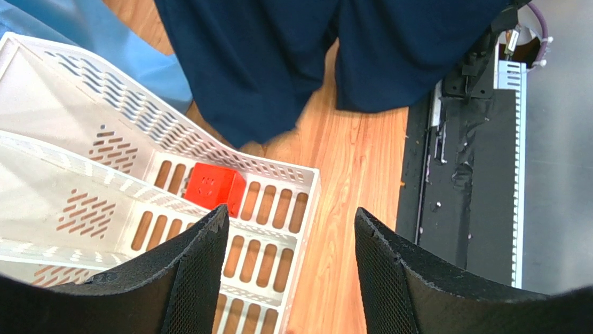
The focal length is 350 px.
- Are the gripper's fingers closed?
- No, there is a wide gap between them.
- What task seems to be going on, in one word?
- Sorting
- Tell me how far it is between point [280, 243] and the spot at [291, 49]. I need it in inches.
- 9.9 in
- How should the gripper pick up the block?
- Lower the open fingers around its sides, clear of the basket walls, then close them gently and lift straight up.
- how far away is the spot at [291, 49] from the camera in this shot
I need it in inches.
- Somewhere near 15.8 in.
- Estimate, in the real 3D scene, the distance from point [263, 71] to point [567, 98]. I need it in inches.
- About 17.4 in.
